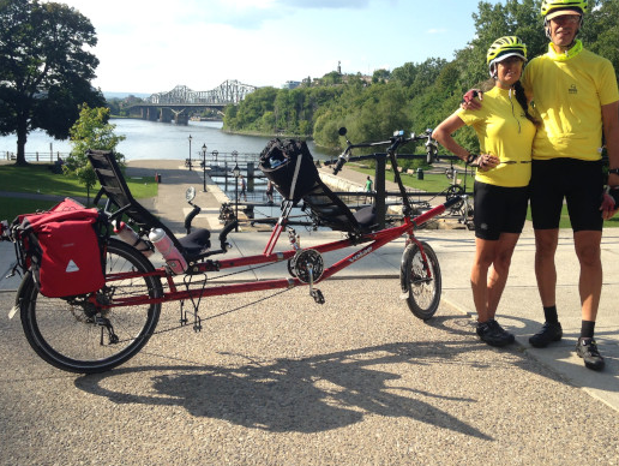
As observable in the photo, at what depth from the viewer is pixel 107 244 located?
3.53 meters

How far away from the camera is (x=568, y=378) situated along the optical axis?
142 inches

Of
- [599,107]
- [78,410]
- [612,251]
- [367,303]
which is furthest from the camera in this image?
[612,251]

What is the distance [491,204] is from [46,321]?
280 centimetres

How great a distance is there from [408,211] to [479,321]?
1.01 m

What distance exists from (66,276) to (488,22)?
54.4m

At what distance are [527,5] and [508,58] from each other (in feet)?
178

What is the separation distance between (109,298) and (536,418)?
245cm

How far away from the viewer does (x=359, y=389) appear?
11.3 feet

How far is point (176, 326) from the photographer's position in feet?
14.5

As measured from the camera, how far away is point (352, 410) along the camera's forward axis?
321 centimetres

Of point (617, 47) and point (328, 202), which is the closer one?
point (328, 202)

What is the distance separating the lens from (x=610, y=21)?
57.6 m

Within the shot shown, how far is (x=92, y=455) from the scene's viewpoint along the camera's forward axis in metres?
2.76

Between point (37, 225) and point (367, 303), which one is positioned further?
point (367, 303)

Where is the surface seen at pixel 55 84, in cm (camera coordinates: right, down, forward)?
(-2404, -1406, 5899)

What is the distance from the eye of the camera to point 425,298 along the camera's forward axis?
186 inches

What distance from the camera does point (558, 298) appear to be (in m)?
5.24

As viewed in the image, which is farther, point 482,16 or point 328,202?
point 482,16

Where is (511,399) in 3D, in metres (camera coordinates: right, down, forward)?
(1.11, 0.91, 3.33)

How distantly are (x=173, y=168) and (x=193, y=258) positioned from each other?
213ft

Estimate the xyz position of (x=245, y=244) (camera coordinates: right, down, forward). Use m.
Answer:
(-0.76, 0.14, 7.30)

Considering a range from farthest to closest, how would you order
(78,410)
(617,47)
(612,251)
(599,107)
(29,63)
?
1. (29,63)
2. (617,47)
3. (612,251)
4. (599,107)
5. (78,410)
